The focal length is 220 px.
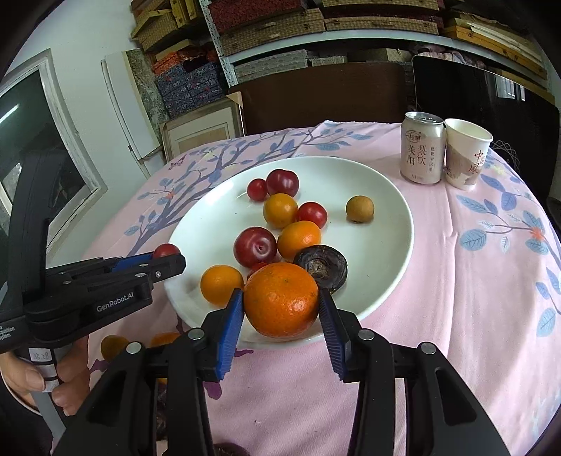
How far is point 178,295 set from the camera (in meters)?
0.18

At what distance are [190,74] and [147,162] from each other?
662 mm

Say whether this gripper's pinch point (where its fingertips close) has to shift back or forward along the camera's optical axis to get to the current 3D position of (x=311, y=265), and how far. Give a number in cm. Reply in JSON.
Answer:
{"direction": "forward", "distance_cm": 3.1}

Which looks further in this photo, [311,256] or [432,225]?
[432,225]

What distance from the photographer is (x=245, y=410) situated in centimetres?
12.2

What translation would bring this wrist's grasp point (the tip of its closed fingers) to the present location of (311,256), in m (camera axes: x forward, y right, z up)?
(0.034, 0.021, 0.023)

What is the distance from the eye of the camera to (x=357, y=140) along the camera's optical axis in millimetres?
366

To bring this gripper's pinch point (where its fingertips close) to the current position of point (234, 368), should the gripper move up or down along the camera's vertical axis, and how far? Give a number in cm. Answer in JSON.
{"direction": "down", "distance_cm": 6.7}

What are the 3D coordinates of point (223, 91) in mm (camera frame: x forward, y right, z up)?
(1031, -351, 880)

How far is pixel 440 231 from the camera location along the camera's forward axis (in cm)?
18.6

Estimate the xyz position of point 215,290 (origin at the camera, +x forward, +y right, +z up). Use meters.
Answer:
(0.165, -0.053, -0.042)

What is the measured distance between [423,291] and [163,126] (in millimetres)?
1595

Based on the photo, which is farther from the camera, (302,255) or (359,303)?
(302,255)

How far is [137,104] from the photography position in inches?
38.82

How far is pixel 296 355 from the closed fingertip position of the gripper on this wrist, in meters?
0.06

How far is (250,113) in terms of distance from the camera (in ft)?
3.32

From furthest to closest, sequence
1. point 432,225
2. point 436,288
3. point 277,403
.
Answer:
point 432,225 → point 436,288 → point 277,403

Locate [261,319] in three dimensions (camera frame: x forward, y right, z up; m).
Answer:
(0.107, -0.011, -0.041)

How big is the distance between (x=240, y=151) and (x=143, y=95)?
1284mm

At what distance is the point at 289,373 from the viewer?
13.8 centimetres

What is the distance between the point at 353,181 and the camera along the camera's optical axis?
0.25 meters

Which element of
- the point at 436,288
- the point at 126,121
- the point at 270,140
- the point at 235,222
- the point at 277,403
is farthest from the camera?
the point at 126,121

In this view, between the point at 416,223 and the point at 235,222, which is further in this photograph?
the point at 235,222

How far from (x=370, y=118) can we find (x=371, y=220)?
0.89 m

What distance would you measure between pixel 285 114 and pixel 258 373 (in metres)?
1.10

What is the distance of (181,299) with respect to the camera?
17.2 cm

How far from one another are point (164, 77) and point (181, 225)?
4.909ft
